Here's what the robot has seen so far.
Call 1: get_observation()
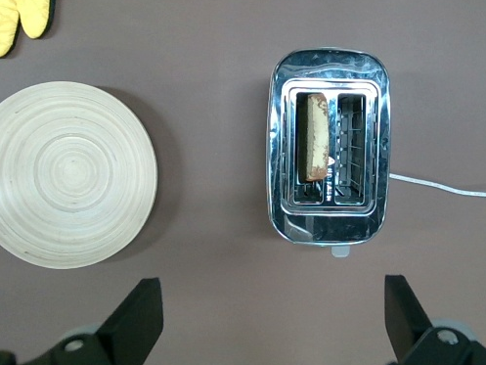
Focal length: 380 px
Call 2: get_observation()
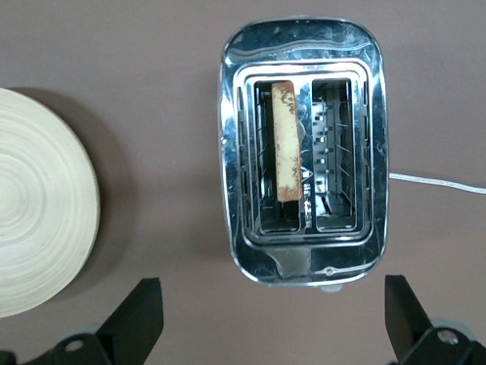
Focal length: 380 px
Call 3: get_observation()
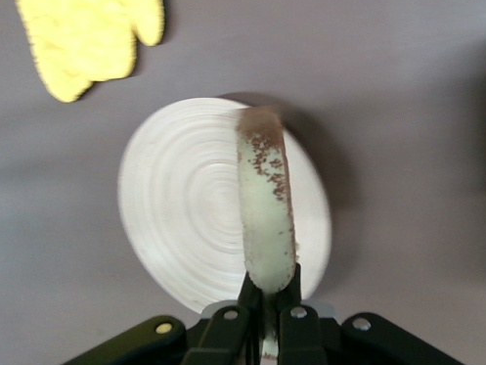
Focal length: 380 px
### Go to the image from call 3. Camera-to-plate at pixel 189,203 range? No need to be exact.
52 centimeters

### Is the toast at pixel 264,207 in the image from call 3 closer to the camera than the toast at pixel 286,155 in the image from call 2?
yes

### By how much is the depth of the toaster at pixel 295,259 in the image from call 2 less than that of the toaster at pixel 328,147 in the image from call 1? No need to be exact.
9 centimeters

